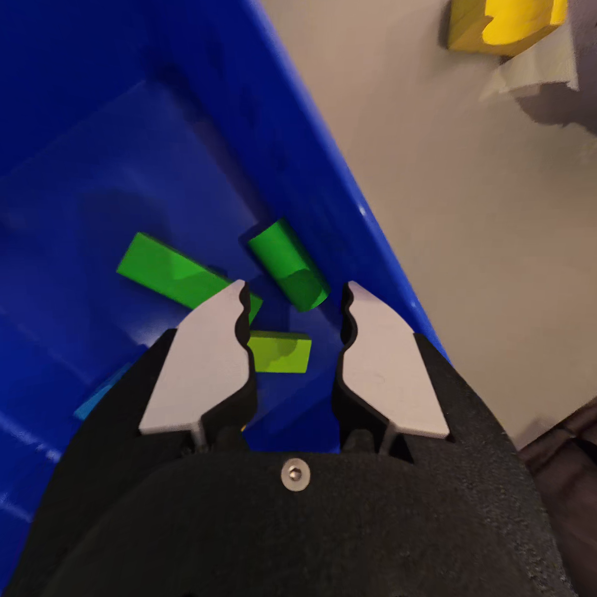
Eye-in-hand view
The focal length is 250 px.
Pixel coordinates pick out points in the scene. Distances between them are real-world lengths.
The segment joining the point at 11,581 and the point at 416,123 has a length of 267 millimetres.
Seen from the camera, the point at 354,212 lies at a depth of 97 millimetres.
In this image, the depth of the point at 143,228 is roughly 168 millimetres.
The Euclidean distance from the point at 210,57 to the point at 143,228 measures 105 millimetres.
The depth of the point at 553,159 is 218 millimetres.
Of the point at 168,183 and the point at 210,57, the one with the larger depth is the point at 168,183.
